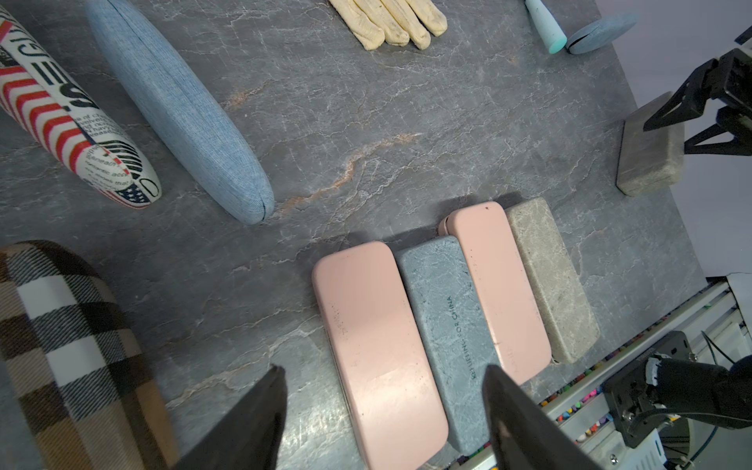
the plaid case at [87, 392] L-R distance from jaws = left 136 mm
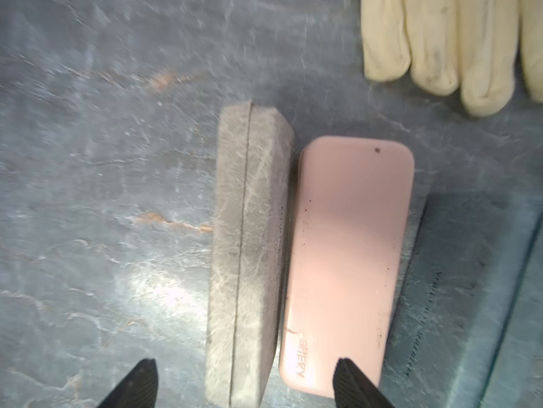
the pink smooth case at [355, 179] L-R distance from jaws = right 69 mm
